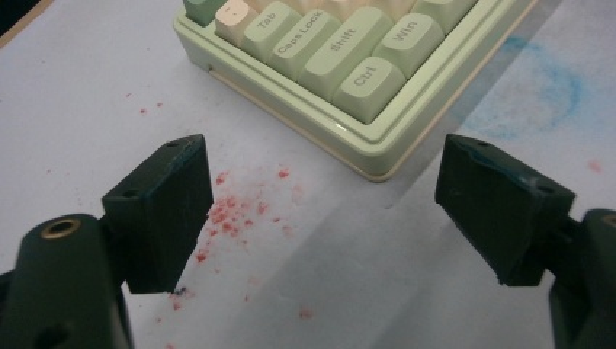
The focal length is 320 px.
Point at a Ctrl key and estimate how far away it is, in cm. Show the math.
Location: (375, 82)
Edges: (348, 112), (390, 63)
Span in the image = sqrt((390 - 348)^2 + (112 - 63)^2) = 65 px
Real span: about 2.2 cm
Distance from the camera = focal length * real span / span in the image = 320 * 2.2 / 65 = 10.8 cm
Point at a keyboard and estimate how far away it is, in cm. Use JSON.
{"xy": [358, 69], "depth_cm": 11.5}
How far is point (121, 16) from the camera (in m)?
0.25
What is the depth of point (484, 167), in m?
0.08
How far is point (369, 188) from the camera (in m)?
0.12
